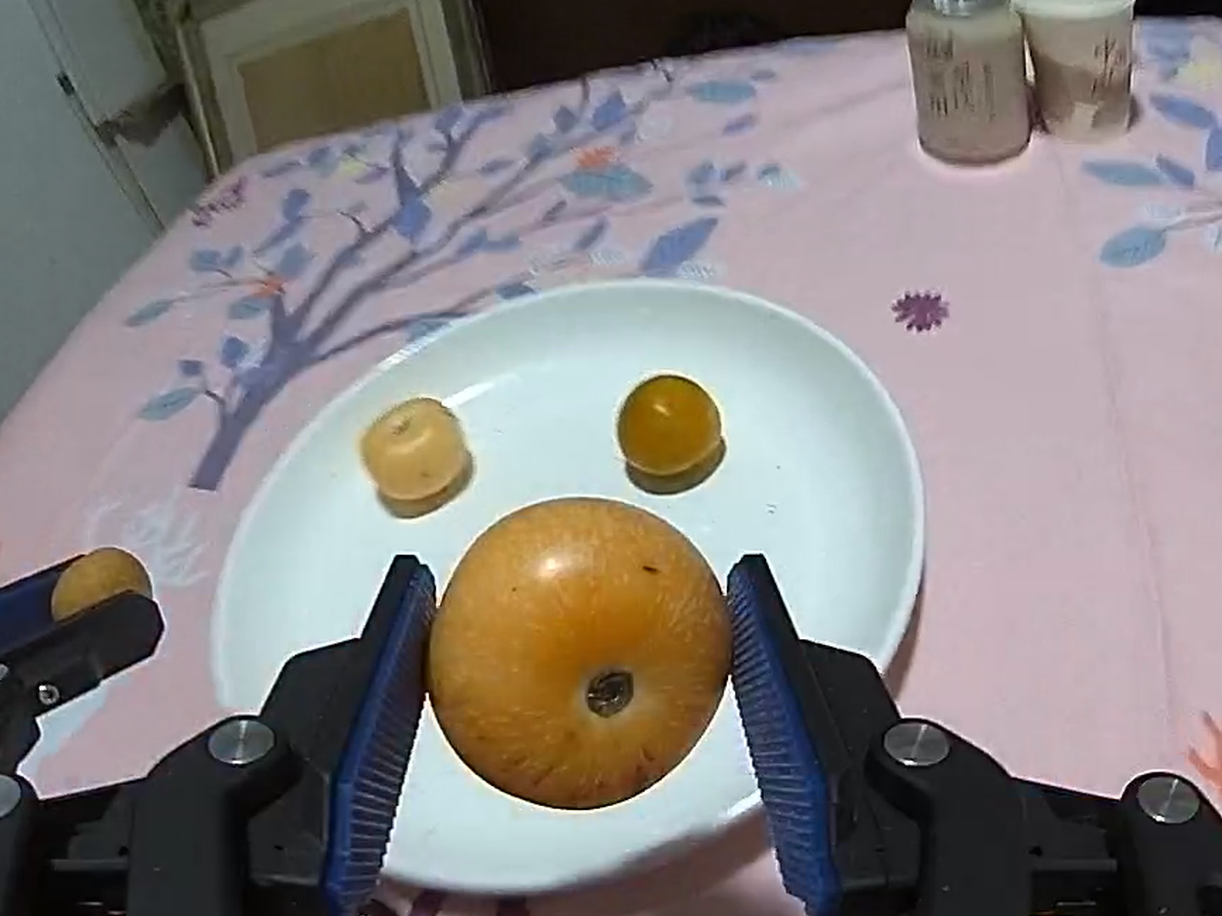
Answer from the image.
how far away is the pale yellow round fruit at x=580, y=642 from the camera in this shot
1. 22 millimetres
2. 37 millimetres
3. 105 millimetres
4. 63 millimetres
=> 3
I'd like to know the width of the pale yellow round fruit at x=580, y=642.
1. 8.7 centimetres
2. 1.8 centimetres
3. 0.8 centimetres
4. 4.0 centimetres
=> 4
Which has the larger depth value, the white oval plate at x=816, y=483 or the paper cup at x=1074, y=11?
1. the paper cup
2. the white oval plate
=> 1
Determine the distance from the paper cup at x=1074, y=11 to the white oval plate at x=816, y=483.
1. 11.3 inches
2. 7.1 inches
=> 1
